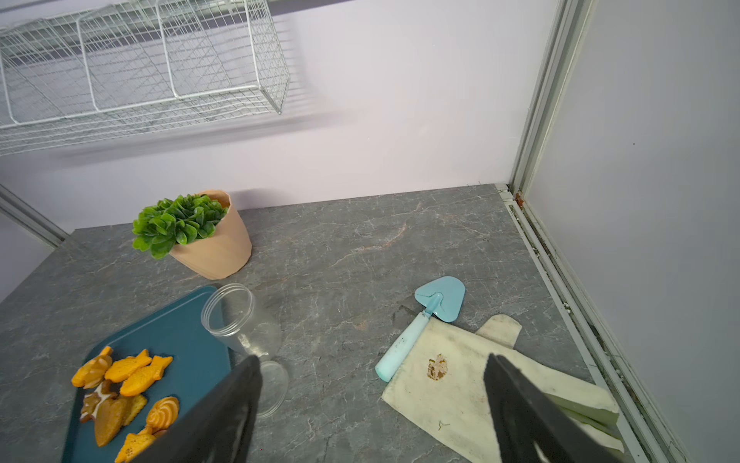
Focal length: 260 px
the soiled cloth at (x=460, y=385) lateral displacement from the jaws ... Right 5 inches
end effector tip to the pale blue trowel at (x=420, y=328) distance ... 12 inches
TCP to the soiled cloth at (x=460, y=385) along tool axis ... 6 inches
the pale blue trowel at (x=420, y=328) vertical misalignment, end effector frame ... Down 8 inches
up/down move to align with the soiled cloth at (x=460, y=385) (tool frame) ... Down 10 inches
